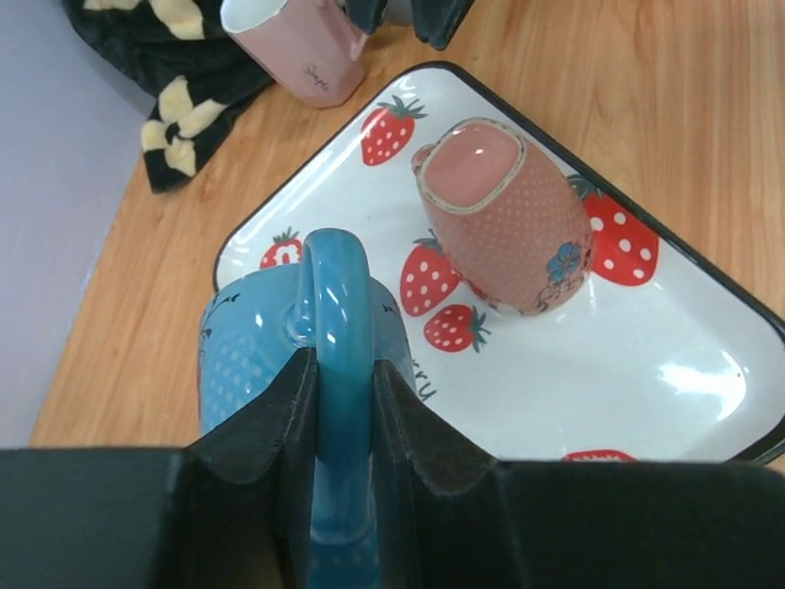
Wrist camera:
Jaw opening for the pink mug at x=504, y=209 in metres?
Answer:
roughly 0.07 meters
What distance is the pink mug at x=504, y=209 from the camera at in metres?
Answer:
roughly 0.24 meters
